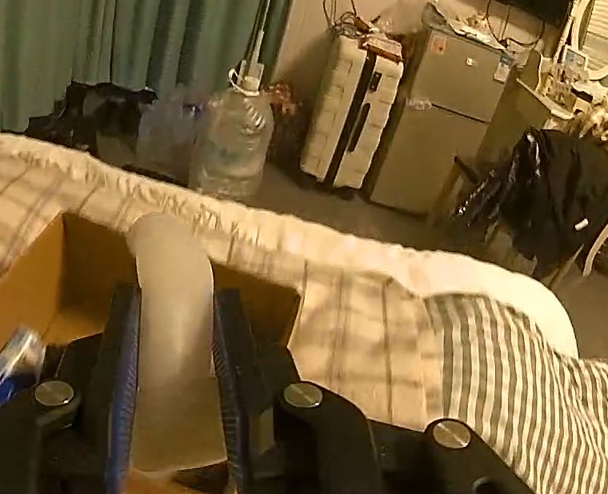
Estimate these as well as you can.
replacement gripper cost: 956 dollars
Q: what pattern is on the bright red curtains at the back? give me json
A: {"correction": "the curtains are green, not bright red", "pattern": "no clear pattern, just vertical folds"}
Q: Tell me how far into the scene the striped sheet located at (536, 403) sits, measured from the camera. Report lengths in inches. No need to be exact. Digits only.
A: 17
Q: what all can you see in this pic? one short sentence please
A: there's a gripper holding a pale rounded object, a cardboard box, a bed, a big clear jug, a suitcase, a small fridge, a chair and curtains.
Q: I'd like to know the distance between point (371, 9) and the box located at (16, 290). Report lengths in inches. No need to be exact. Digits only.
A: 82
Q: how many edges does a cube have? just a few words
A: it has 12 edges
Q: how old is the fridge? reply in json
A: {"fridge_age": null, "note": "can't tell its age from a photo"}
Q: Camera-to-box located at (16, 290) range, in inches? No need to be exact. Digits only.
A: 14
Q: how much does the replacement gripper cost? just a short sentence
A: the replacement gripper costs 956 dollars.
